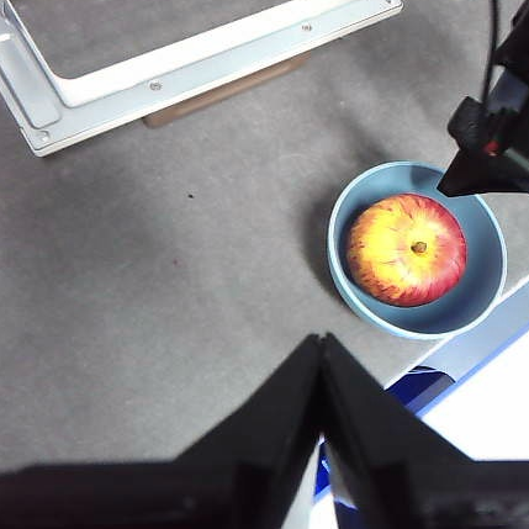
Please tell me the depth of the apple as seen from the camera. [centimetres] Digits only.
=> 34.8
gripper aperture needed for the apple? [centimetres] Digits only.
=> 7.7
